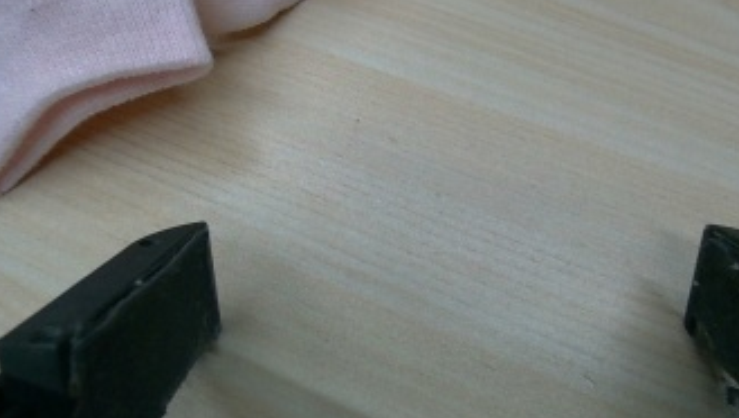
camera to the surface at [64, 25] distance pls
Give it in mm. Roughly is fine. 107 millimetres
Give me the depth of the surface at [77, 117]. Give it in mm. Roughly is fine. 115 millimetres
how far away is the surface at [398, 12] from the camera in this shot
Give it in mm. Roughly is fine. 138 millimetres
What is the Euclidean distance between the surface at [64, 25] and the surface at [398, 12], in mm? Roughly is fine. 81 millimetres
Please tell me the depth of the surface at [722, 91] as seen from the camera. Give it in mm. Roughly is fine. 119 millimetres
From this vantage point, how far off is the surface at [313, 52], in mm? Roughly is fine. 133 millimetres
